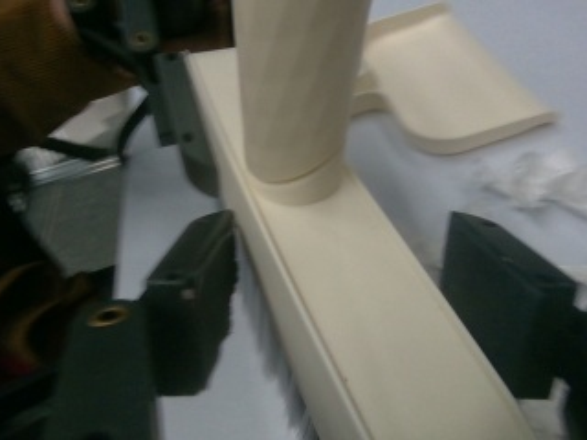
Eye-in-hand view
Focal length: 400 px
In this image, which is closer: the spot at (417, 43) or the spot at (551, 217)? spot at (551, 217)
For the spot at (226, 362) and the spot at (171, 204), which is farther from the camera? spot at (171, 204)
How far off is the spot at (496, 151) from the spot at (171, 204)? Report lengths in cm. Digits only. 24.3
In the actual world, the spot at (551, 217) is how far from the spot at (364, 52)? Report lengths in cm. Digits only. 22.4
